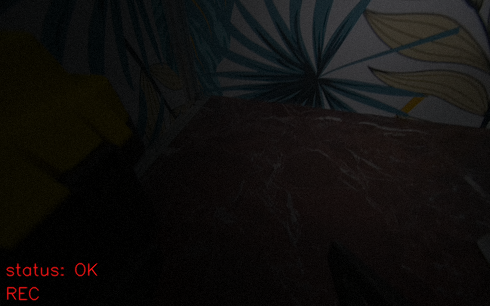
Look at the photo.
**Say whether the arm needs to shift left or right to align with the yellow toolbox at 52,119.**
Left

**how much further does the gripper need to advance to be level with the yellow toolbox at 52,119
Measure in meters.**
0.013 m

